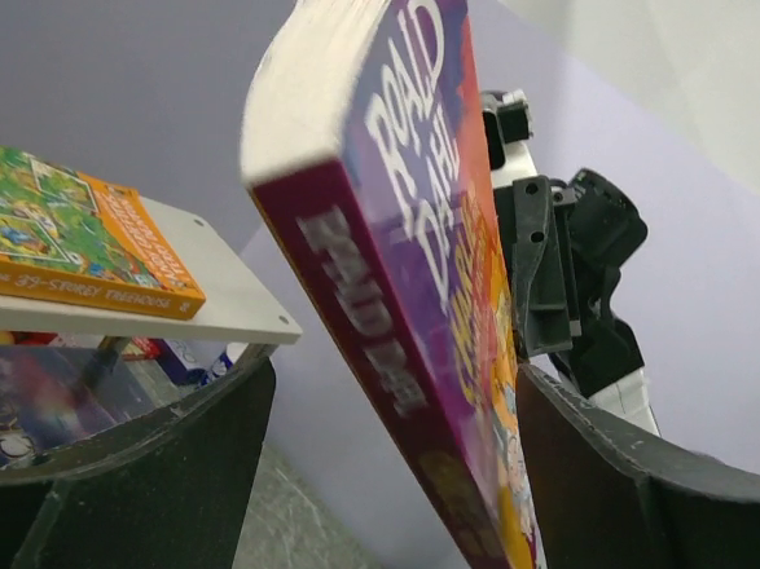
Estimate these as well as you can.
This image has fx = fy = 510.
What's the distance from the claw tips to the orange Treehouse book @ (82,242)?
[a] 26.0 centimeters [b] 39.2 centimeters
[a] 26.0 centimeters

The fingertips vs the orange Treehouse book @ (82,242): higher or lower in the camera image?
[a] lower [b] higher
[a] lower

